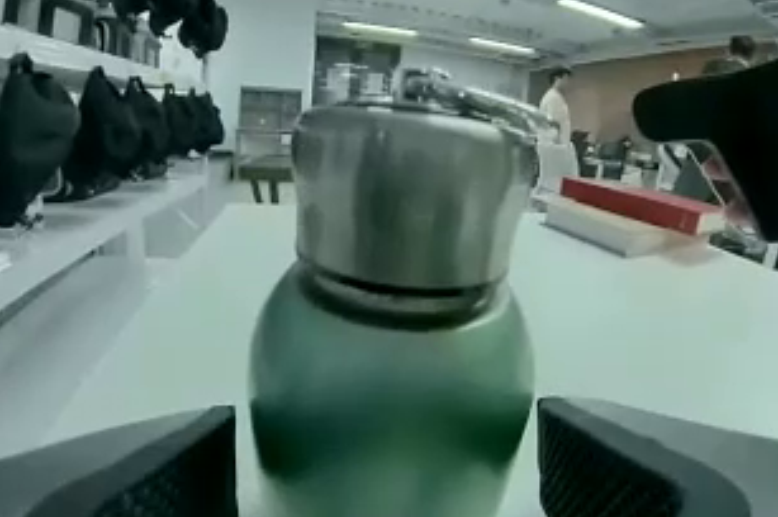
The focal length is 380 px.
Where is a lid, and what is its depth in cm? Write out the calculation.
Location: (414, 191)
Endpoints: (395, 286), (421, 101)
Size in pixels = √((421 - 395)² + (286 - 101)²) = 187 px
Real size ≈ 3.6 cm
Depth = focal length × real size / size in pixels = 380 × 3.6 / 187 = 7.3 cm
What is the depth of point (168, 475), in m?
0.070
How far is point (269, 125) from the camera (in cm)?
512.6
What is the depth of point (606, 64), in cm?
495.8
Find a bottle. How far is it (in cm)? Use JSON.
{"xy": [391, 345], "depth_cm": 7.5}
